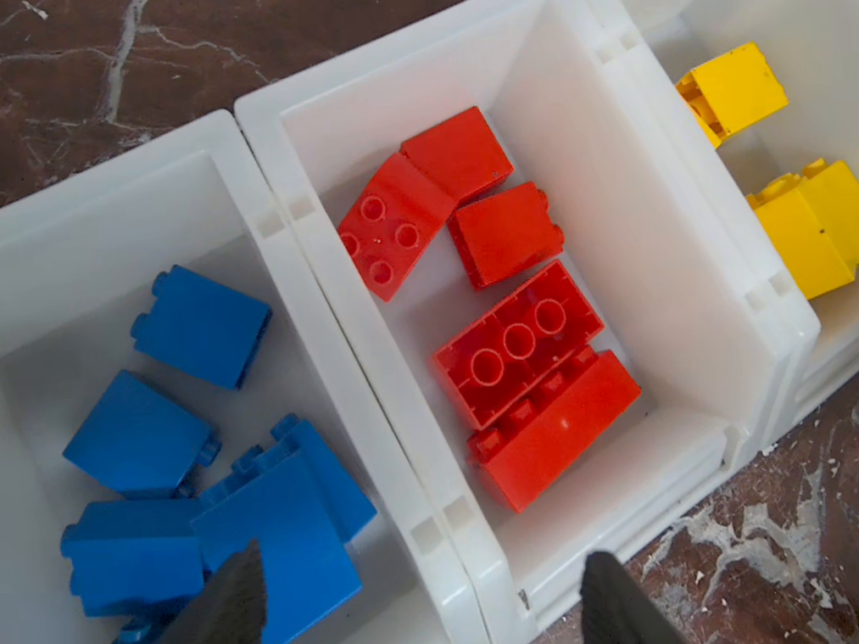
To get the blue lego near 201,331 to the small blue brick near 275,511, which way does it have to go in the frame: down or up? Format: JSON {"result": "down"}
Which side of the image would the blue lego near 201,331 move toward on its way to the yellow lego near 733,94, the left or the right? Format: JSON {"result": "right"}
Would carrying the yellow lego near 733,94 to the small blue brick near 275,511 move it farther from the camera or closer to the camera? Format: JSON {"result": "closer"}
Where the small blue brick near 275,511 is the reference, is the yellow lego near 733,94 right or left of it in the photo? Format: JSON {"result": "right"}
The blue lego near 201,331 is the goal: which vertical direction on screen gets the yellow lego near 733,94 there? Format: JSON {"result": "down"}
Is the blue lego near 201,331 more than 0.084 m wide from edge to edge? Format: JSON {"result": false}
